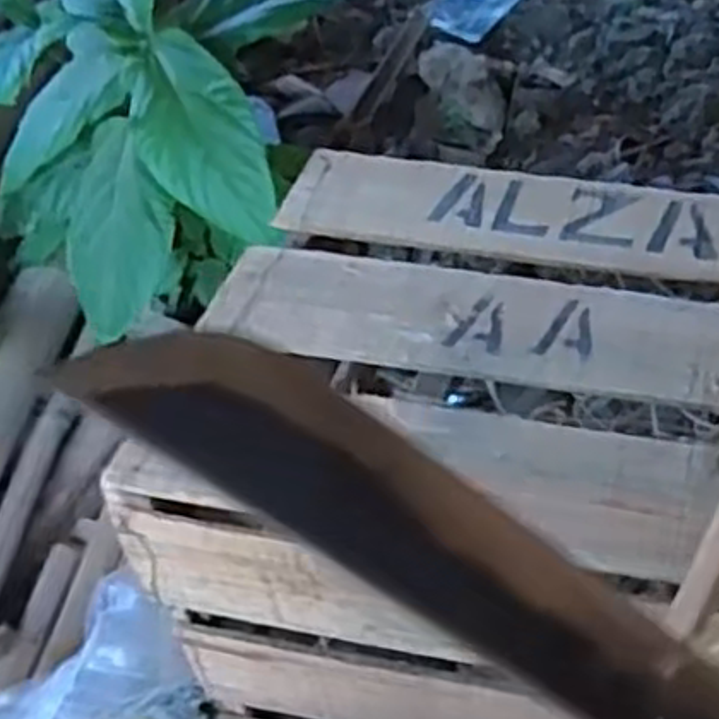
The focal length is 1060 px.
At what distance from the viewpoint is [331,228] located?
0.770 metres

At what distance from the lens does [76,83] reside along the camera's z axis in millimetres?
1139

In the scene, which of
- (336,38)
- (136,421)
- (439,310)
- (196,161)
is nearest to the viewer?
(136,421)

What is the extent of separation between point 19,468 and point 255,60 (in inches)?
35.33

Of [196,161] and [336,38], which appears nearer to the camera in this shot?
[196,161]

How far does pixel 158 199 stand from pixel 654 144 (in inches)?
28.71

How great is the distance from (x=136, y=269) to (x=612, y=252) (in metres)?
0.539

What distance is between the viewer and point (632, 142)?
146.7cm

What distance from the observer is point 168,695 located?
0.795 metres

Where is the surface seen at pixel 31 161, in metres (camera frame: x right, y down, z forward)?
(-0.335, -0.204, 1.196)

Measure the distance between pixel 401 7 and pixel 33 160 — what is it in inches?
30.60

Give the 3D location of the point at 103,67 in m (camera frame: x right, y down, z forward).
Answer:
(-0.241, -0.281, 1.106)

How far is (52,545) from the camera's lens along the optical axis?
3.402ft

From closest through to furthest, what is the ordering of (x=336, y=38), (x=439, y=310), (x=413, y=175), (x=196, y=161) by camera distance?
(x=439, y=310) < (x=413, y=175) < (x=196, y=161) < (x=336, y=38)

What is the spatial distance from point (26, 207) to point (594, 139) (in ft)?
2.459

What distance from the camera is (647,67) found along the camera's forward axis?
1.568 metres

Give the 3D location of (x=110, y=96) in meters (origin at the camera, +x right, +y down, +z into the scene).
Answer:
(-0.233, -0.251, 1.095)

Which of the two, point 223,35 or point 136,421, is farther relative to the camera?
point 223,35

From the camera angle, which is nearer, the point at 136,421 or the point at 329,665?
the point at 136,421

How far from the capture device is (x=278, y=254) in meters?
0.752

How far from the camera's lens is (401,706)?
691 mm

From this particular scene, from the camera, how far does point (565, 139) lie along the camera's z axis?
1500 millimetres

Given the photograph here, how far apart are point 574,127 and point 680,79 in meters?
0.178
